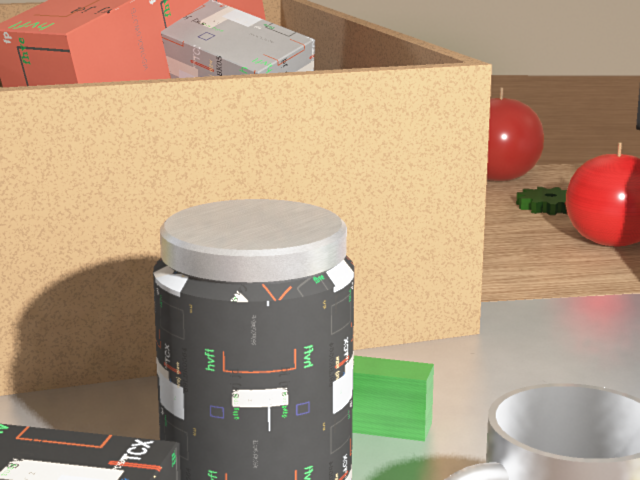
the gear at [542, 200] vs the block at [392, 398] farther: the gear
more remote of the jar at [256, 341] and pixel [357, 439]: pixel [357, 439]
range to pixel [25, 456]: 463 mm
the jar at [256, 341] / the gear at [542, 200] distance: 580 mm
depth of pixel [539, 326]: 783 mm
pixel [240, 370] distance from lens: 501 mm
farther object (pixel [501, 142] | pixel [75, 314]): pixel [501, 142]
estimated 3D distance, pixel [501, 341] to pixel [25, 456]: 372 mm
